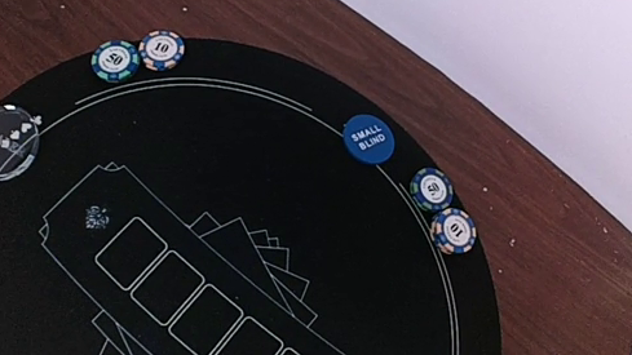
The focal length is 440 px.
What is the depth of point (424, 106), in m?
0.437
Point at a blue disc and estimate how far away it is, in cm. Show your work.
Pixel: (366, 134)
Edge pixels: (349, 120), (388, 158)
Span in the image = √((388 − 349)² + (158 − 120)²) = 54 px
Real span ≈ 4.8 cm
Depth = focal length × real span ÷ span in the image = 440 × 4.8 ÷ 54 = 39.1 cm
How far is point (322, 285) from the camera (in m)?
0.316
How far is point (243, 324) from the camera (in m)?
0.283
